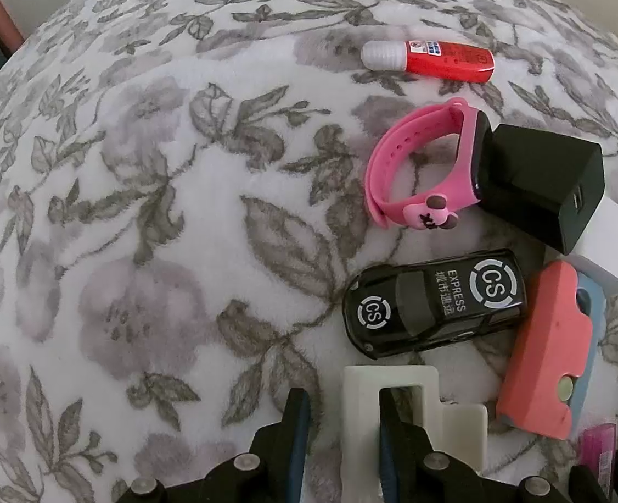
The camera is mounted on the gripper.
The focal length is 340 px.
A string stretched from the white hair clip located at (x=361, y=429) to the floral blanket located at (x=118, y=264) would measure 0.13 meters.
A string stretched from the spot at pixel (x=545, y=438) to the spot at pixel (x=495, y=252) would measure 0.09 meters.
A string stretched from the spot at pixel (x=228, y=404) to the spot at pixel (x=414, y=76) would measure 0.19 meters.
A string stretched from the spot at pixel (x=384, y=73) to the spot at pixel (x=283, y=82) would measure 0.06 meters.
Of the spot at pixel (x=545, y=438) and the floral blanket located at (x=118, y=264), the more remote from the camera is the floral blanket located at (x=118, y=264).
Of the spot at pixel (x=228, y=404) and the white hair clip located at (x=361, y=429), the camera is farther from the spot at pixel (x=228, y=404).
The camera sees the spot at pixel (x=451, y=472) at a depth of 0.06 meters.
Of the two, the spot at pixel (x=495, y=252) and the spot at pixel (x=283, y=82), the farther is the spot at pixel (x=283, y=82).
